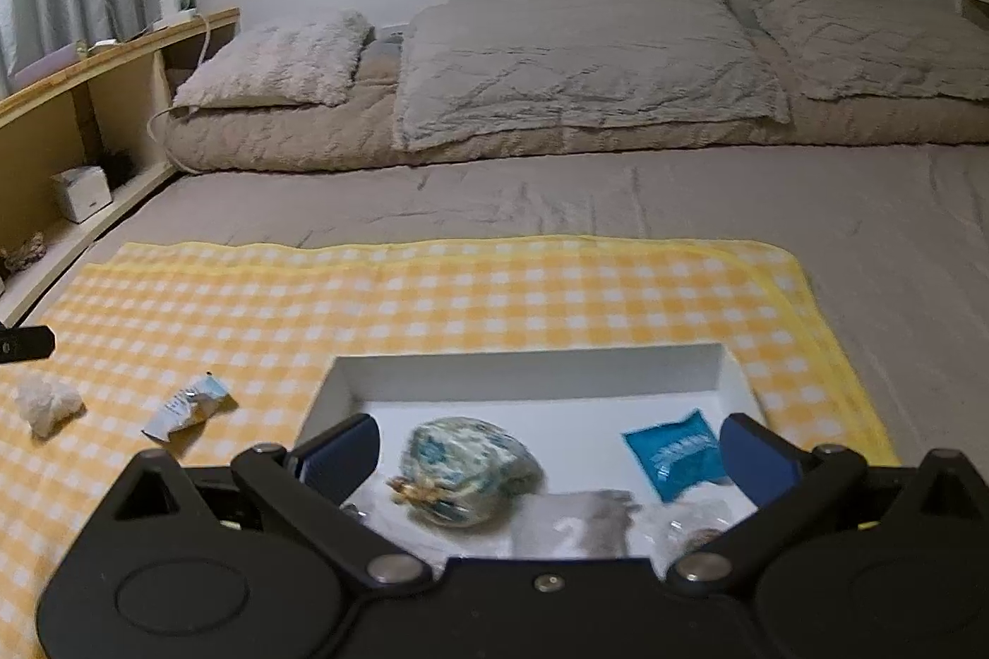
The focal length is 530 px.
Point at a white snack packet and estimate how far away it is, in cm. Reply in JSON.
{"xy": [188, 414], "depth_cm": 38.5}
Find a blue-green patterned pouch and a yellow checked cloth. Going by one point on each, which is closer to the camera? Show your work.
Blue-green patterned pouch: at (467, 467), depth ≈ 31.9 cm
Yellow checked cloth: at (414, 291), depth ≈ 56.5 cm
Comparison: 31.9 < 56.5
Closer to the camera: blue-green patterned pouch
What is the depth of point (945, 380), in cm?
39.9
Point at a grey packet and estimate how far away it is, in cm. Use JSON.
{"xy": [578, 531], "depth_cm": 29.5}
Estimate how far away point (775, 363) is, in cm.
44.8
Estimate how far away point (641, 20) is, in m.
0.93
